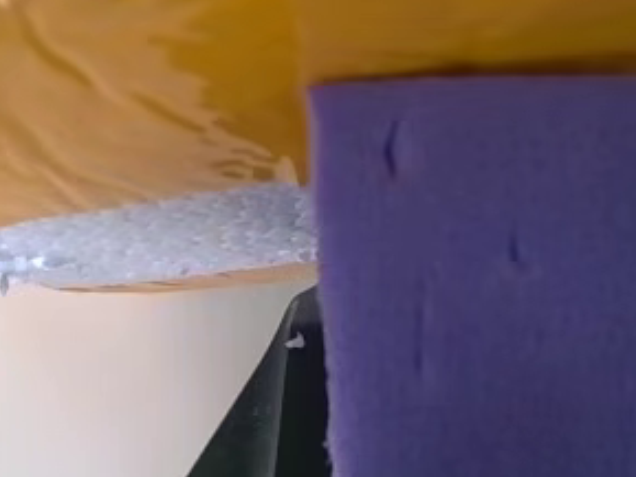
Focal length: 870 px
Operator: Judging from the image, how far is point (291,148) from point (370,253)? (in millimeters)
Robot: Looks like 15 mm.
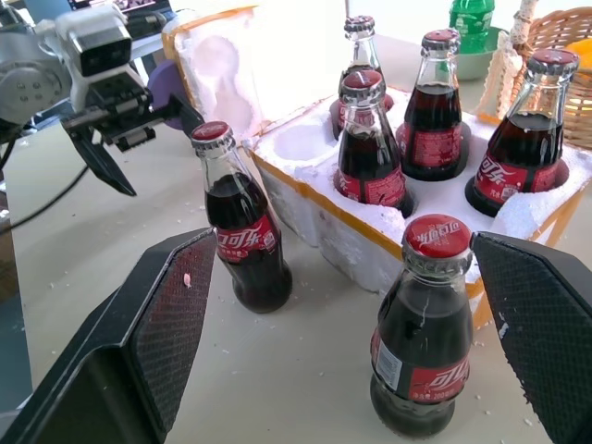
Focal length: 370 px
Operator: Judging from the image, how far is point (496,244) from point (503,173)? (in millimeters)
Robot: Looks like 201 mm.
